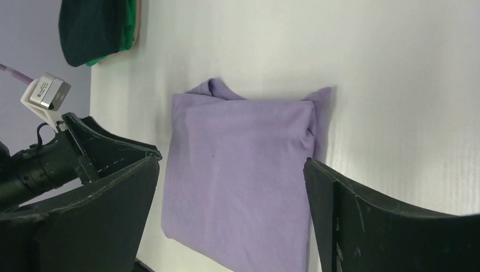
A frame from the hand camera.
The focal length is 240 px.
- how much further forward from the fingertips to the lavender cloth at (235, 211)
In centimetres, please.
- roughly 5.2 centimeters
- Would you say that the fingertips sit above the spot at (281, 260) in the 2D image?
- yes
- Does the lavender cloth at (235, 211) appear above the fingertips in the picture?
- no
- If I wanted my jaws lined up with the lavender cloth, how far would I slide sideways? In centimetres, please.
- 0.3 centimeters right
